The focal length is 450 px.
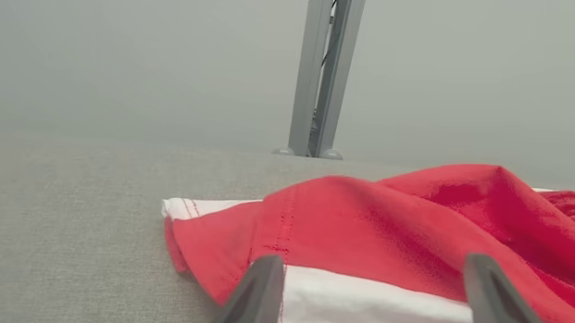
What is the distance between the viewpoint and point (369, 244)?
21.4 cm

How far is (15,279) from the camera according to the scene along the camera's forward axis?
0.778 ft

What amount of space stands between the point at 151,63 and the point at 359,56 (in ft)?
0.89

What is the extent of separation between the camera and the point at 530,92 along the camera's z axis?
0.69 metres

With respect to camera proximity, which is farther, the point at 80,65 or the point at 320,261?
the point at 80,65

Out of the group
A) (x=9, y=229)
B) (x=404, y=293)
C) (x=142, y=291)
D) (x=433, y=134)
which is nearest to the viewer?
(x=404, y=293)

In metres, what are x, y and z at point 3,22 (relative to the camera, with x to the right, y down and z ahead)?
(-0.321, -0.155, 0.619)

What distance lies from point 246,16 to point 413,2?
220mm

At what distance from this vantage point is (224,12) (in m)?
0.62

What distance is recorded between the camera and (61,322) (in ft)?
0.70

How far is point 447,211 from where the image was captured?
8.51 inches

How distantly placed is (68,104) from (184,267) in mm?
486

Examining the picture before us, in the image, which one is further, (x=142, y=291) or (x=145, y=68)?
(x=145, y=68)

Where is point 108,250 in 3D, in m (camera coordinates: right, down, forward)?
(-0.094, 0.049, 0.262)

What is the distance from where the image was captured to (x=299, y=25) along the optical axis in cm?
63.3

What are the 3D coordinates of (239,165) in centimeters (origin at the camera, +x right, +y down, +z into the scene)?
(-3.7, 0.4, 38.7)

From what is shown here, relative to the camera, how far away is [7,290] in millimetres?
230

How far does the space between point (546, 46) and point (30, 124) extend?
72.9 centimetres

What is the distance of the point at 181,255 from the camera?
0.847 feet

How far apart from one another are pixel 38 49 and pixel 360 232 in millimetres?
553

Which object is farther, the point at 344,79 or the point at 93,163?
the point at 344,79

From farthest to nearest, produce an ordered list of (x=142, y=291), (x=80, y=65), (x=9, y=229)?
(x=80, y=65) > (x=9, y=229) > (x=142, y=291)

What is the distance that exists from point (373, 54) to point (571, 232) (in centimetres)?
47.0
